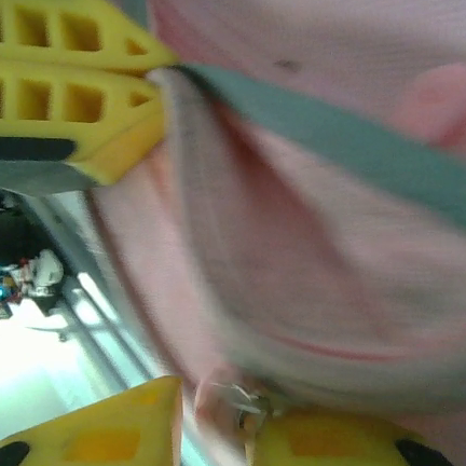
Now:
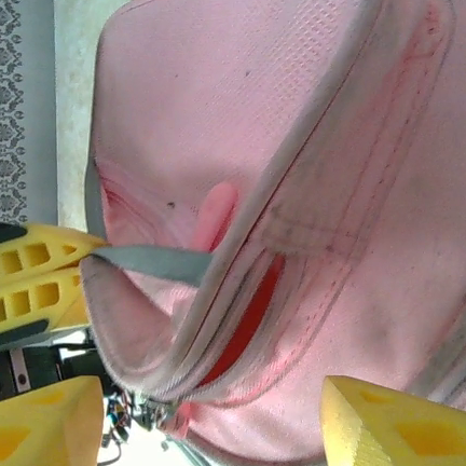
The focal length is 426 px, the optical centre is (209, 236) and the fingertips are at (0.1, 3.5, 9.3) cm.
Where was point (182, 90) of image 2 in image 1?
out of view
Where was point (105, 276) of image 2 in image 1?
[204, 115]
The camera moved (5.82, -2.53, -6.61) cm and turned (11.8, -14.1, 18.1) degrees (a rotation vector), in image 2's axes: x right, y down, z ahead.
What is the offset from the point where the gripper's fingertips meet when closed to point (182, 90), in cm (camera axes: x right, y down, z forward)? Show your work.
Same point in image 1: out of view, so can't triangulate
Estimated depth ≈ 17.3 cm
Right of the camera = (x - centre x) · depth / focal length = (182 - 209) · 17.3 / 426 = -1.1 cm
Down from the camera = (y - centre y) · depth / focal length = (90 - 236) · 17.3 / 426 = -5.9 cm
Offset = (right, down, depth) - fingertips = (-1.1, -5.9, 17.3) - (0.1, 3.5, 9.3) = (-1.2, -9.4, 8.0) cm
Between the fingers? no
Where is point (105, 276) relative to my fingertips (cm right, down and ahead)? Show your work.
Same point in image 1: (204, 115)
Lens distortion: small
Corrected for the turn = (204, 115) rotated by (-11.8, 14.1, -18.1) degrees = (284, 194)
Parallax in x = 284 - 105 = 179 px
Pixels from centre = 284 - 209 = 75 px
Depth = (focal length · move right - pixels from centre · move ahead) / parallax = (426 · 5.82 - 75 · (-6.61)) / 179 = (2479.32 - (-495.75)) / 179 = 2975.07 / 179 = 16.6 cm
Right of the camera = (x - centre x) · depth / focal length = (105 - 209) · 16.6 / 426 = -4.1 cm
Down from the camera = (y - centre y) · depth / focal length = (276 - 236) · 16.6 / 426 = 1.6 cm
Offset = (right, down, depth) - fingertips = (-4.1, 1.6, 16.6) - (0.1, 3.5, 9.3) = (-4.2, -1.9, 7.3) cm
Between the fingers? no
